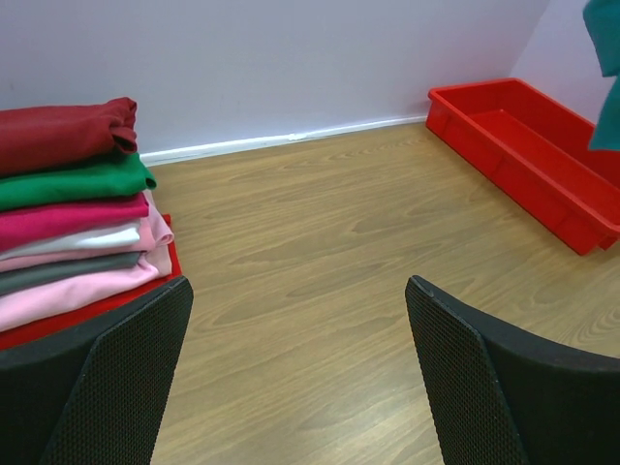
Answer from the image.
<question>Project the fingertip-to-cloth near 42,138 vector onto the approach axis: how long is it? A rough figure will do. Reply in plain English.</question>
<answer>For the fingertips to be even with the cloth near 42,138, the arm must advance 7 in.</answer>
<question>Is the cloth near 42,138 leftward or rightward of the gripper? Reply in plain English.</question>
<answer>To grasp the cloth near 42,138, the jaws have to slide left.</answer>
